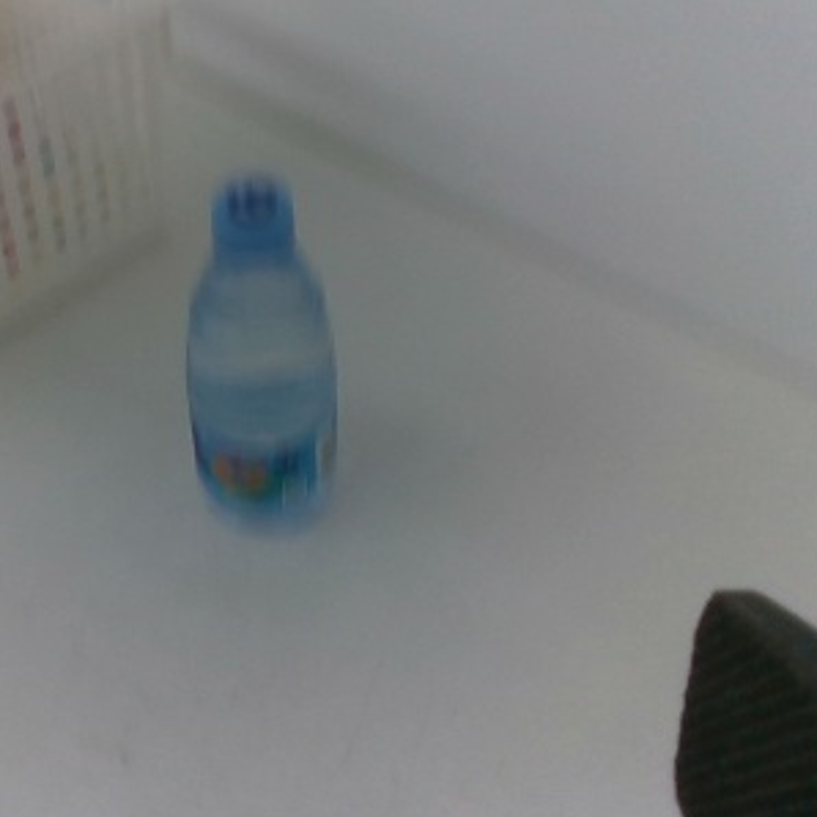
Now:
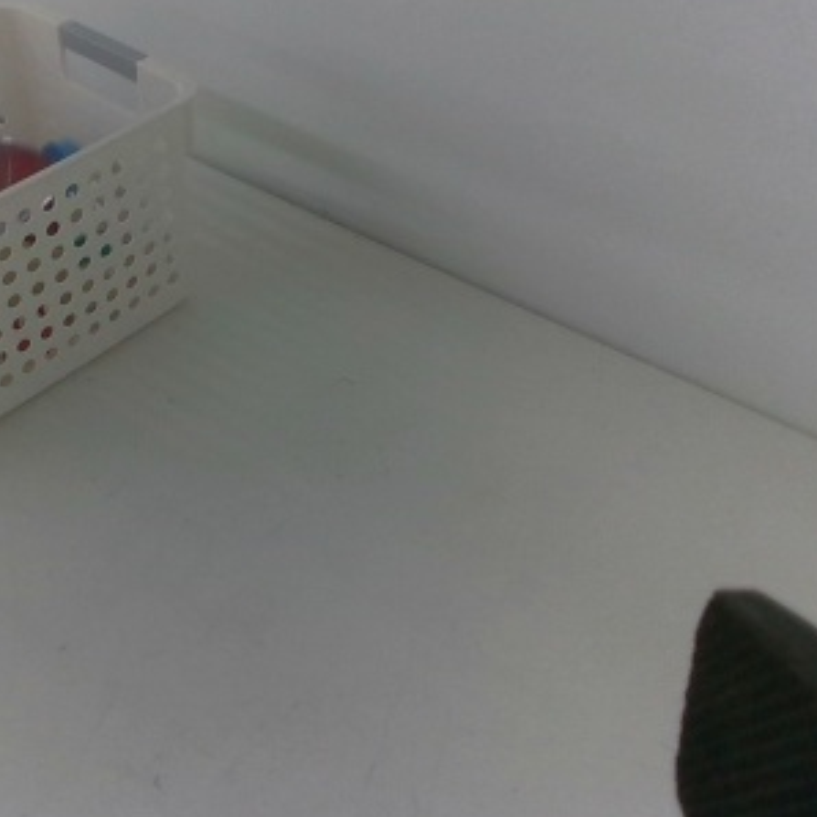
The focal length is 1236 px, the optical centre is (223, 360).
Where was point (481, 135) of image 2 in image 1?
[480, 37]
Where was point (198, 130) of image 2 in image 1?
[174, 30]
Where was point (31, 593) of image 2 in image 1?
[0, 539]
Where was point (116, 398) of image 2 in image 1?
[89, 326]
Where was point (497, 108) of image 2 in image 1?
[499, 7]
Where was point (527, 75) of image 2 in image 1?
out of view
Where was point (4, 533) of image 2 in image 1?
out of view
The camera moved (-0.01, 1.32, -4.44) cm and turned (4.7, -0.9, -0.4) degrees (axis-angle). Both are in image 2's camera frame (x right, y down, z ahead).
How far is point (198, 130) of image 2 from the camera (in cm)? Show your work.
Same point in image 1: (174, 30)
Lens distortion: small
Without the rotation = (174, 30) rotated by (-4.7, 0.9, 0.4) degrees = (196, 136)
Shift in y = 136 − 130 = 6 px, too small to triangulate
Estimated depth ≈ 85.7 cm
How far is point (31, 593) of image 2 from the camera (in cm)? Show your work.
Same point in image 1: (0, 539)
Lens distortion: small
Without the rotation = (0, 539) rotated by (-4.7, 0.9, 0.4) degrees = (15, 642)
Shift in y = 642 − 593 = 49 px
Pixels from centre = 642 − 360 = 282 px
Depth = (focal length × move down − pixels from centre × move ahead) ÷ shift = (1236 × 1.32 − 282 × (-4.44)) ÷ 49 = (1631.52 − (-1252.08)) ÷ 49 = 2883.6 ÷ 49 = 58.8 cm
